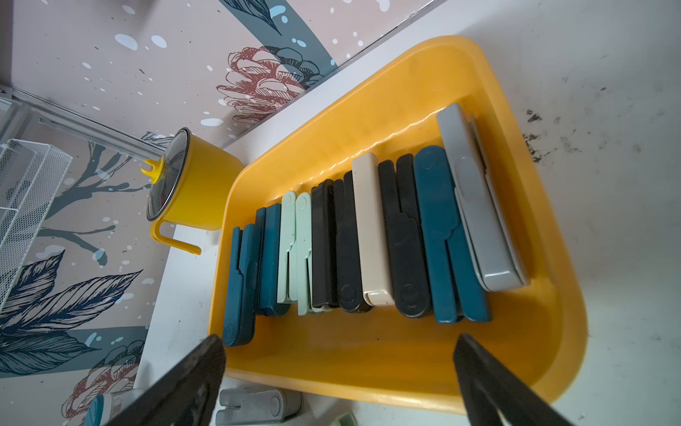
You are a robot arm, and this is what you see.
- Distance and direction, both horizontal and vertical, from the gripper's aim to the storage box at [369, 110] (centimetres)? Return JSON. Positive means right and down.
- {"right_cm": 3.0, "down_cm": -6.3}
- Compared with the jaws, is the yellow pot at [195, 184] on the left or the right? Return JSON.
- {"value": "left"}
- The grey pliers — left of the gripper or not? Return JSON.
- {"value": true}
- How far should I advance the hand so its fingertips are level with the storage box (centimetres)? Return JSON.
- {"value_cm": 21.0}
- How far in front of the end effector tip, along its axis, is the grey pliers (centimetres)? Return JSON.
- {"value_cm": 9.1}
